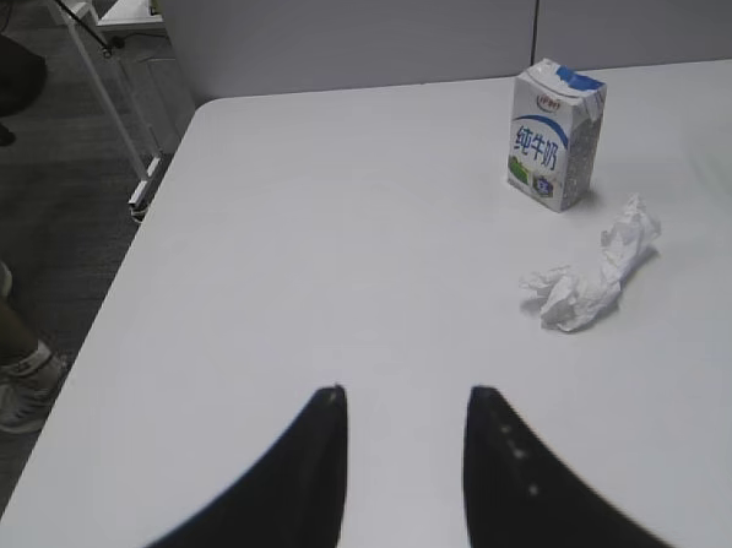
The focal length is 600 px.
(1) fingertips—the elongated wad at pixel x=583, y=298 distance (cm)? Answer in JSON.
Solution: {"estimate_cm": 33.7}
